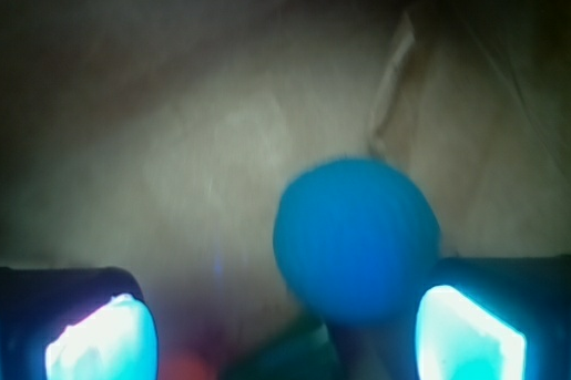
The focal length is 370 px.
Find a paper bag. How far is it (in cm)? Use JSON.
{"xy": [490, 115], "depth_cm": 11.3}
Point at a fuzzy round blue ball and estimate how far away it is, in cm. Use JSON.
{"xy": [356, 240], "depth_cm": 8.3}
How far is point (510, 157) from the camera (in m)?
0.113
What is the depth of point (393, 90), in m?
0.110
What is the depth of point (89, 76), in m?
0.108
